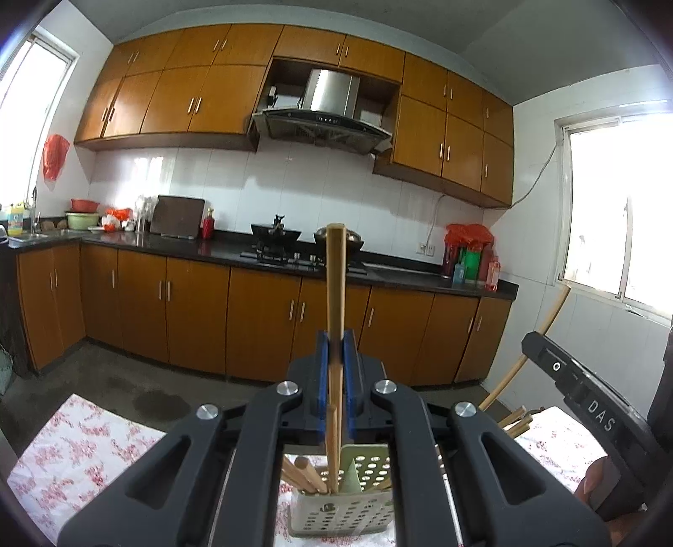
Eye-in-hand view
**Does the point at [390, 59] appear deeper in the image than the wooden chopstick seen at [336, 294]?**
yes

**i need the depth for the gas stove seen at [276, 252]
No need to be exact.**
About 1.5 meters from the camera.

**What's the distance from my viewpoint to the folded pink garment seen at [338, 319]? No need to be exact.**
I don't see the folded pink garment anywhere in the frame.

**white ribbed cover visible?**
no

